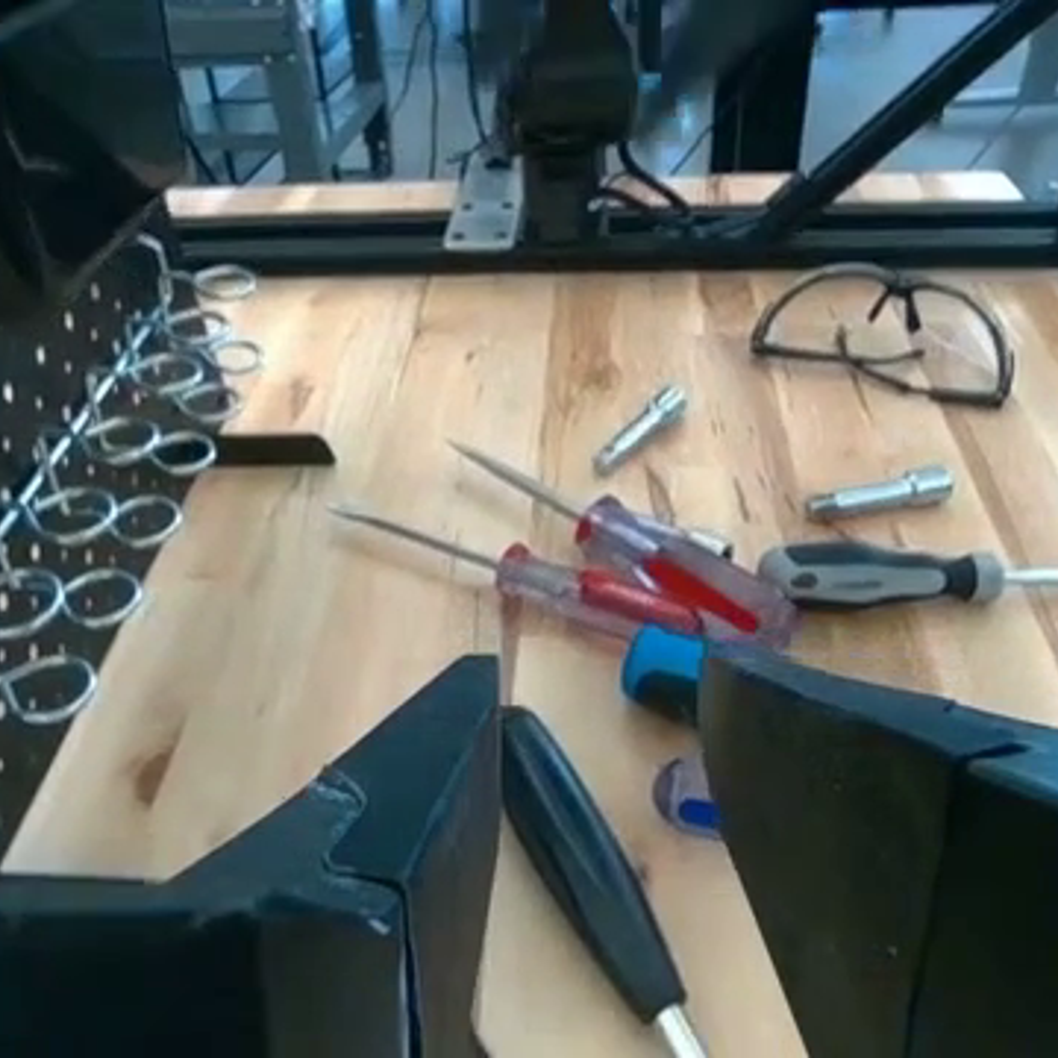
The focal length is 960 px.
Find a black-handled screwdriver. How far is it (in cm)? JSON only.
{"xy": [562, 833], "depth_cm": 31.8}
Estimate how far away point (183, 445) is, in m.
0.40
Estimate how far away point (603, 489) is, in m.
0.50
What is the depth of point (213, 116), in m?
2.48
